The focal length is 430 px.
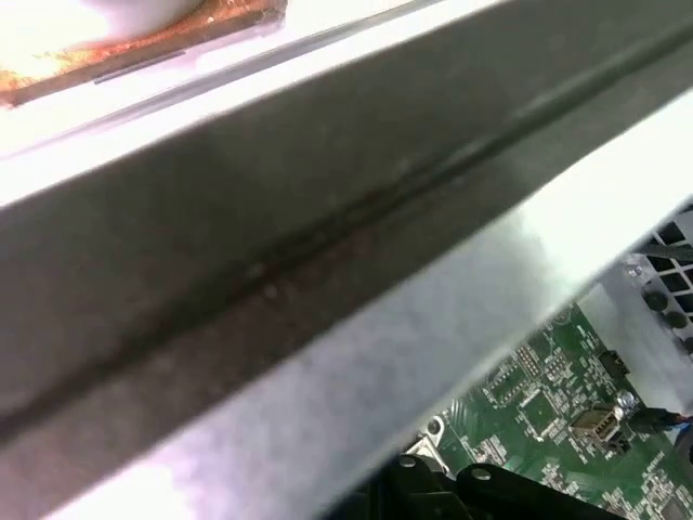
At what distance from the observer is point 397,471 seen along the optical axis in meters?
0.14

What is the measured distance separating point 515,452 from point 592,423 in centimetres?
3.7

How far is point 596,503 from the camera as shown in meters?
0.18

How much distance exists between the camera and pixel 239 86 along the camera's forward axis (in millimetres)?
214

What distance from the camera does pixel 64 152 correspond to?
0.18 metres

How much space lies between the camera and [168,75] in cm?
20.4

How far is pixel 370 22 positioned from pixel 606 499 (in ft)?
0.88

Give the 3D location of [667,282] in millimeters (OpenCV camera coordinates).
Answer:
(176, 10, 231)

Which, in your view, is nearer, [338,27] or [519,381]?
[519,381]

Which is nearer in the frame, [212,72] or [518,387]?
[518,387]

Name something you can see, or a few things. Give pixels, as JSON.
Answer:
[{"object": "case wall", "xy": [325, 217]}]

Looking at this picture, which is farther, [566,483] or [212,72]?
[212,72]

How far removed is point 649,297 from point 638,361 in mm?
37

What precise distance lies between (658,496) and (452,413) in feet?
0.36

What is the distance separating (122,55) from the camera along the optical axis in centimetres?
19.4

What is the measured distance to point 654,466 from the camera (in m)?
0.20

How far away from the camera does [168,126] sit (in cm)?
19.9

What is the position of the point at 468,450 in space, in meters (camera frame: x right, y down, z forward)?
(0.051, 0.076, 0.175)
